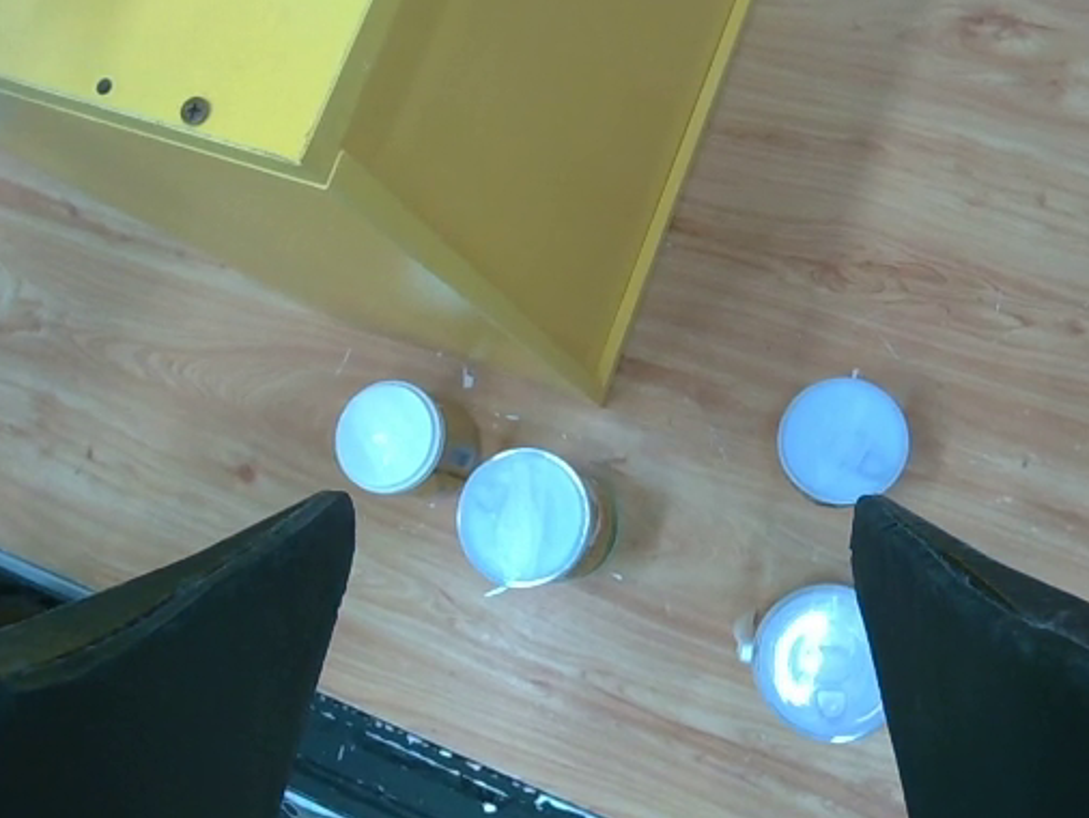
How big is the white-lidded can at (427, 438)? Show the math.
True size: about 8.9 cm
Opposite edges: (334, 438), (478, 438)
Apparent size = 478 - 334 = 144 px
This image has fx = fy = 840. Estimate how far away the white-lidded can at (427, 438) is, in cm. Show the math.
Distance from the camera = focal length * true size / apparent size = 840 * 8.9 / 144 = 51.9 cm
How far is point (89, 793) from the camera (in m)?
0.082
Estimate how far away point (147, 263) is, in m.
0.634
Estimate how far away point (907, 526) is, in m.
0.122
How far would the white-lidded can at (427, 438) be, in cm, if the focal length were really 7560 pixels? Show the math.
Distance from the camera = focal length * true size / apparent size = 7560 * 8.9 / 144 = 467.2 cm
